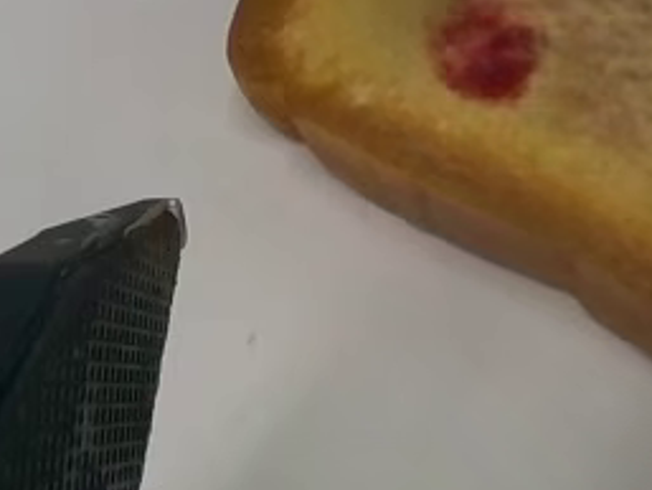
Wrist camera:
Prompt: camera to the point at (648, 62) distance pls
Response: 18.1 centimeters

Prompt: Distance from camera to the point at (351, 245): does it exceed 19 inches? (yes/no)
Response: no

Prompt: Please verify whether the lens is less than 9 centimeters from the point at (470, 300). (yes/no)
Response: no

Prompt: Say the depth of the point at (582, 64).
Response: 18.4 centimeters

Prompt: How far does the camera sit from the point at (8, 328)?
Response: 7.3 centimeters

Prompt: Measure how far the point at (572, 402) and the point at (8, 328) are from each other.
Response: 11.5 centimeters

